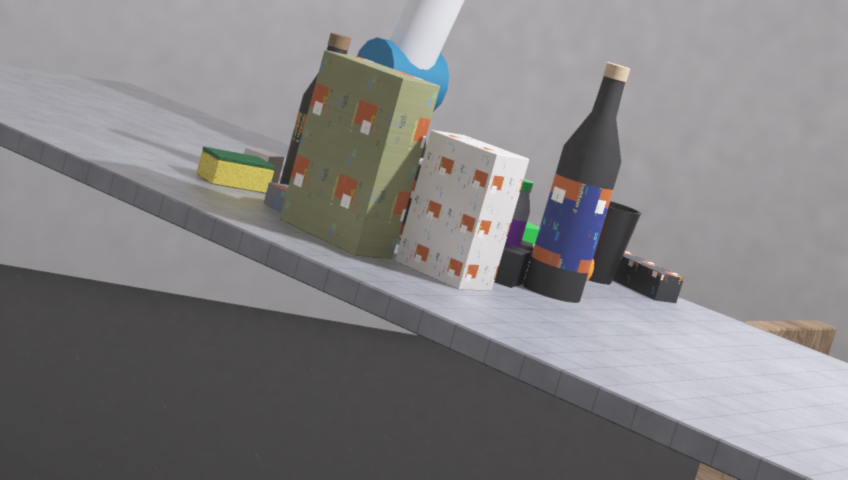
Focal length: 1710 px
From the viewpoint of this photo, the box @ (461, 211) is 2.03 m away.
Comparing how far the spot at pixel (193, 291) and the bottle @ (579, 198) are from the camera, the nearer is the bottle @ (579, 198).
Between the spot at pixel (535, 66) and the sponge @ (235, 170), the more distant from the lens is the spot at pixel (535, 66).
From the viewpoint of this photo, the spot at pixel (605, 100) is 2.13 m away.
